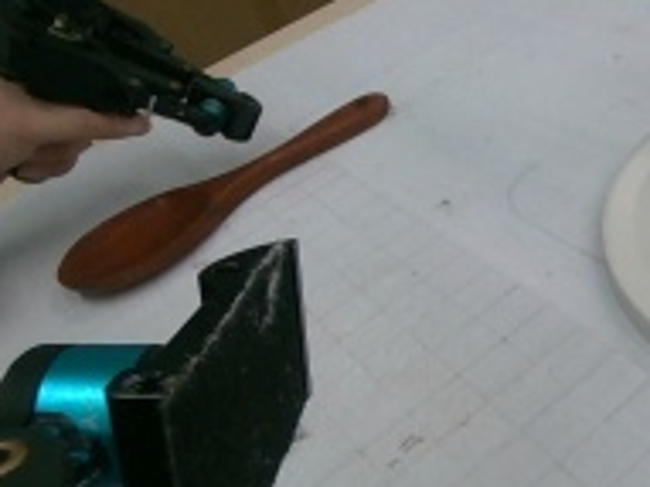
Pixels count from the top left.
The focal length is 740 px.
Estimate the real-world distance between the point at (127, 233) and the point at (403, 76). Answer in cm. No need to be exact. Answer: The real-world distance between the point at (127, 233) and the point at (403, 76) is approximately 20 cm.
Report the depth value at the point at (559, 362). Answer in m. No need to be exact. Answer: From where the picture was taken, the point at (559, 362) is about 0.27 m away.
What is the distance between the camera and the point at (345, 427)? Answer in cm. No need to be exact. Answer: The range from the camera to the point at (345, 427) is 29 cm.
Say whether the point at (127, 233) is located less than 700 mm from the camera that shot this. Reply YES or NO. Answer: YES
